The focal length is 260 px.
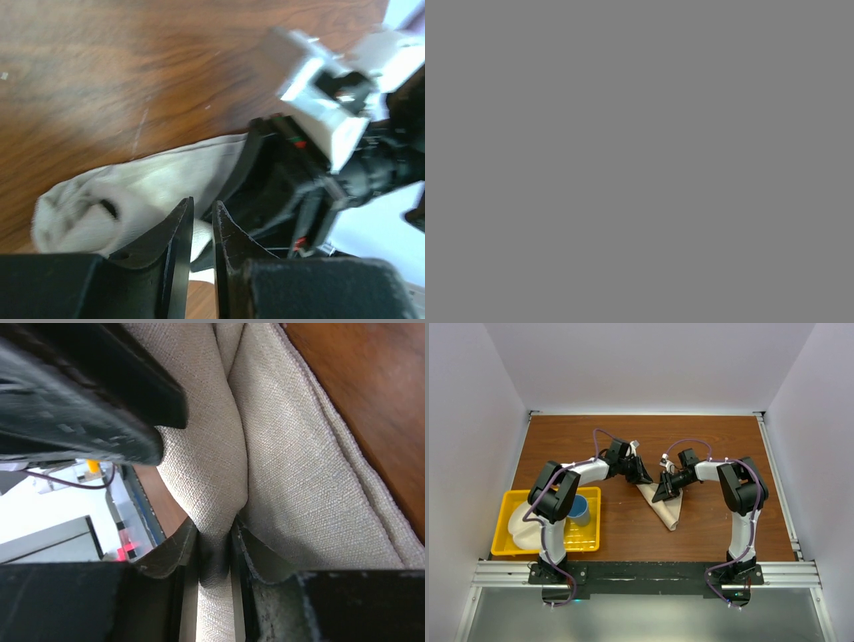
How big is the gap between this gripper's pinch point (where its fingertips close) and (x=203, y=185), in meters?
0.070

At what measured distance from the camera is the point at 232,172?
0.199m

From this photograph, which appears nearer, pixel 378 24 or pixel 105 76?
pixel 105 76

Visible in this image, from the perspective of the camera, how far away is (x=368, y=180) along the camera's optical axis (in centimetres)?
17.5

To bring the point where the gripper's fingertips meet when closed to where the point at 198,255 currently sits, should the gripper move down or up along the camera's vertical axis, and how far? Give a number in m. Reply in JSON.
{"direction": "down", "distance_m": 0.048}

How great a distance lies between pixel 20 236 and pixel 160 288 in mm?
102

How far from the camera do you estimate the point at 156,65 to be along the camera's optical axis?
0.145 meters

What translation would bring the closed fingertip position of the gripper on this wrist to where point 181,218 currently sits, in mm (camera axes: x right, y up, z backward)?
(-7, 0, 38)

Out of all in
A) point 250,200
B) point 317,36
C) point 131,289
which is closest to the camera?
point 131,289

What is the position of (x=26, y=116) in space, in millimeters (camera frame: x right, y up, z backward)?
(-80, 19, -107)

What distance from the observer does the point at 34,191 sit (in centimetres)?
12.0

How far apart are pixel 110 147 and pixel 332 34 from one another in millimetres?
302

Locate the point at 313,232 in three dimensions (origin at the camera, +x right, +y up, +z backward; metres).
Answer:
(0.066, -0.049, -0.176)

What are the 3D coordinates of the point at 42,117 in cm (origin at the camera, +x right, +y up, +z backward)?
(-7.6, 1.9, -11.2)

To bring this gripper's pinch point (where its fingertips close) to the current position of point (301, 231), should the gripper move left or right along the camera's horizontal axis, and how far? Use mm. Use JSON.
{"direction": "right", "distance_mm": 65}

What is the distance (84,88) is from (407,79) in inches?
7.14

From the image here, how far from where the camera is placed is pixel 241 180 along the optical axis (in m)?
0.189

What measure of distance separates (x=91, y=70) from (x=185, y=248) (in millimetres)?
92

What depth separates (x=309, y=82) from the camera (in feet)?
0.374

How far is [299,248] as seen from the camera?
188mm

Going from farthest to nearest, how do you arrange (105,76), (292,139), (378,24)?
(378,24), (292,139), (105,76)

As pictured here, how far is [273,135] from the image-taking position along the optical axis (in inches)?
6.70

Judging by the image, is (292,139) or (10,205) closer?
(10,205)

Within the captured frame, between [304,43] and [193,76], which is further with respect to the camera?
[193,76]

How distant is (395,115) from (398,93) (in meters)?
0.015

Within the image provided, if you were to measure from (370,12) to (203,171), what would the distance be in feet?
1.265

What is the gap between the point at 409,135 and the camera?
164 mm
